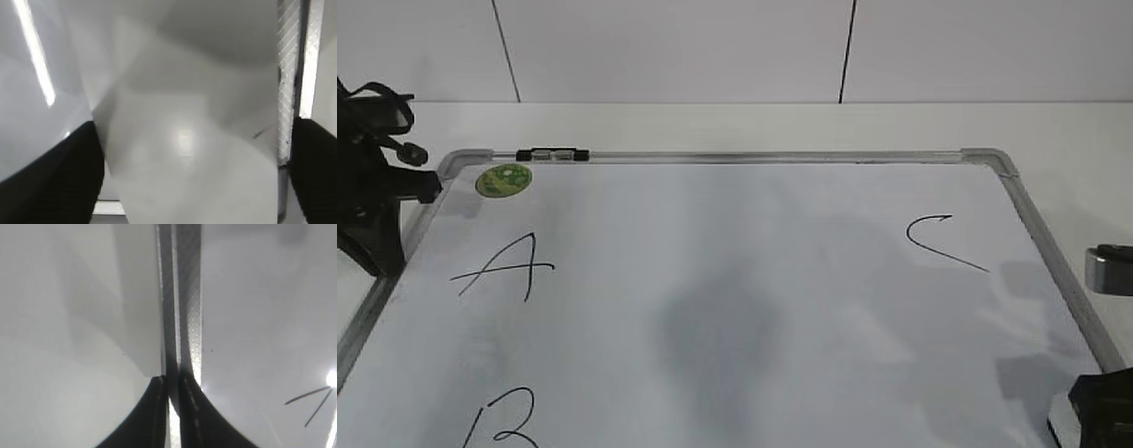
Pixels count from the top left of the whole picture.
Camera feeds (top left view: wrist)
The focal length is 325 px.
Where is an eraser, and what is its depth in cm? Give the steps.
Location: (178, 44)
Opposite edges: (91, 92), (277, 92)
Span in the image = 277 − 91 = 186 px
Physical span ≈ 6.2 cm
Depth = focal length × physical span ÷ span in the image = 325 × 6.2 ÷ 186 = 10.8 cm
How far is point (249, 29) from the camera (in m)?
0.10
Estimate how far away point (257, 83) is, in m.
0.10
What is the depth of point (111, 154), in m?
0.12
